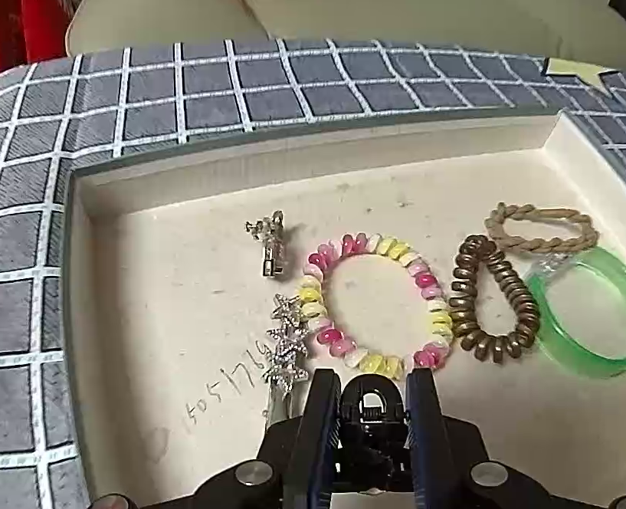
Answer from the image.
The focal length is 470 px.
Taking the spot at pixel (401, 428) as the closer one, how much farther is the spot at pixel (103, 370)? 0.069 meters
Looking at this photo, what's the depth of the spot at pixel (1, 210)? 0.215 meters
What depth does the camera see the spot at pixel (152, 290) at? 0.196 meters
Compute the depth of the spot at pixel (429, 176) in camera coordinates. 0.258 meters
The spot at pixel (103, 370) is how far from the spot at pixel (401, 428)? 0.123 meters
